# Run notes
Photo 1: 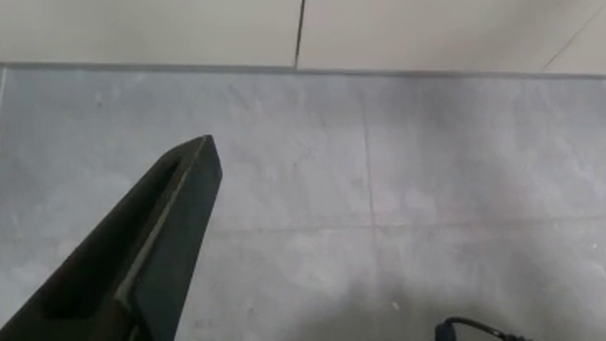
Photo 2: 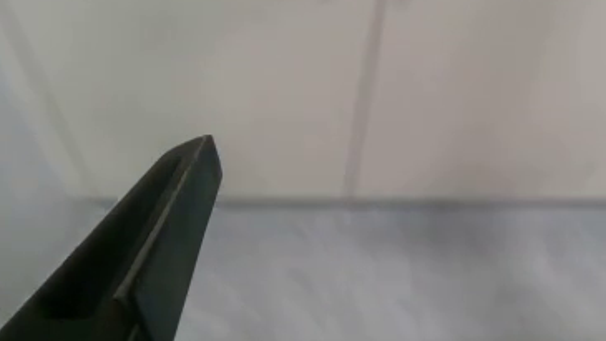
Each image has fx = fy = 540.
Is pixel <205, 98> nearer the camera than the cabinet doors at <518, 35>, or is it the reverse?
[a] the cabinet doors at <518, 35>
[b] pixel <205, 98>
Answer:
a
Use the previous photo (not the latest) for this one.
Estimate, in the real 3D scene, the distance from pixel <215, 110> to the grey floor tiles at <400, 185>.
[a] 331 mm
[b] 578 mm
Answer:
a
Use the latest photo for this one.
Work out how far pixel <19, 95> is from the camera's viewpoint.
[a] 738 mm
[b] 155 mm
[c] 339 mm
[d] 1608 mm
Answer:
a
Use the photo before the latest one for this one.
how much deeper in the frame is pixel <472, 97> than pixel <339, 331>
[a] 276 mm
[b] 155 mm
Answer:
b
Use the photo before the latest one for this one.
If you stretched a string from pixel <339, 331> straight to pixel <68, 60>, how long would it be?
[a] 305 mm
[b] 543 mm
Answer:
b
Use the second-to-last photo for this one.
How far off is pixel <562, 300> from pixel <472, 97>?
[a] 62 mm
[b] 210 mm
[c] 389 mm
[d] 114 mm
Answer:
c
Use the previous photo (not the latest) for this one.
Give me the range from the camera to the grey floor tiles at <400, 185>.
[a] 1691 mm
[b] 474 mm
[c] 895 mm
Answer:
c
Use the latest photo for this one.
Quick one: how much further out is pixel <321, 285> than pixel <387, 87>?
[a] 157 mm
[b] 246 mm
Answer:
b
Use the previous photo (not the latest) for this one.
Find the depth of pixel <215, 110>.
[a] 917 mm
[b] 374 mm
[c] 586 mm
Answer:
a
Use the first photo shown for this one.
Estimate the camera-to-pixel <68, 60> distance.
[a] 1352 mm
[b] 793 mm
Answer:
b
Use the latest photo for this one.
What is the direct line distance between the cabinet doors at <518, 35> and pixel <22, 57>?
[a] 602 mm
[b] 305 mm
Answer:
a
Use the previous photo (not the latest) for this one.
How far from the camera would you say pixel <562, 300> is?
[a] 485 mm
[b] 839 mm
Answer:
b
